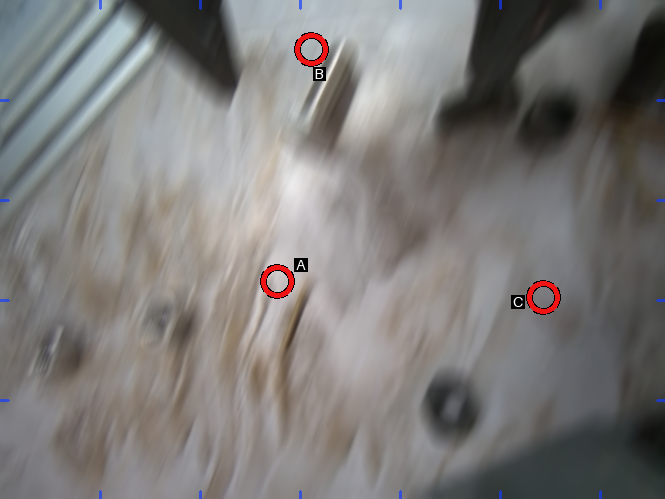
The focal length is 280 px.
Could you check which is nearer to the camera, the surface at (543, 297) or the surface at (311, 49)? The surface at (543, 297)
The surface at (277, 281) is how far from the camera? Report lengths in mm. 159 mm
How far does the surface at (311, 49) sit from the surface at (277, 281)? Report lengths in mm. 124 mm
